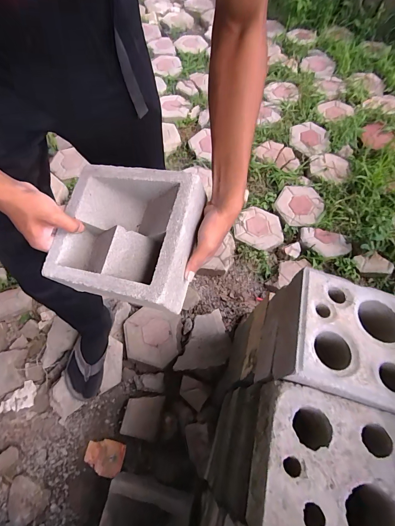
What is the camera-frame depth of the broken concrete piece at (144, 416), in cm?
82.3
